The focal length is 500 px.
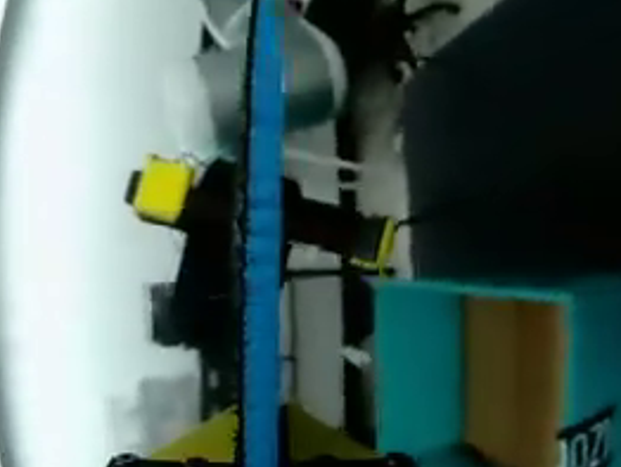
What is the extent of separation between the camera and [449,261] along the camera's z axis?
0.807m

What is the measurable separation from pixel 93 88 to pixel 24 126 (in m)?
0.528

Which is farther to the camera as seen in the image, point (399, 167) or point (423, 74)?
point (399, 167)

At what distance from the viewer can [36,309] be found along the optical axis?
2.827m

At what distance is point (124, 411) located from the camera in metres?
2.930

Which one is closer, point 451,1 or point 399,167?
point 451,1

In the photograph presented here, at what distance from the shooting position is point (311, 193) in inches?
130.26

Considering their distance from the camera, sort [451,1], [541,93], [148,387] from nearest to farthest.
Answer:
[541,93] < [451,1] < [148,387]

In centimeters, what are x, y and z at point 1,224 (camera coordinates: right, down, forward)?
(-198.1, -5.1, 278.4)

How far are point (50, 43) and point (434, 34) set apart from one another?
2.468 m

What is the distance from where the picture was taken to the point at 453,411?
743mm

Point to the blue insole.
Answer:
(261, 233)

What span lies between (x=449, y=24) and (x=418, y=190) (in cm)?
154.9

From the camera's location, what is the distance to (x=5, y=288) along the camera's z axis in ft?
9.120

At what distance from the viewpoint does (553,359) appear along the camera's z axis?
21.57 inches

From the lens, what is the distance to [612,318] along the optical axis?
0.346 metres

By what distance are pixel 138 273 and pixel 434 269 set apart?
2503 millimetres

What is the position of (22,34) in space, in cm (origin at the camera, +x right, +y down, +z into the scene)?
(-196.2, -137.6, 283.8)
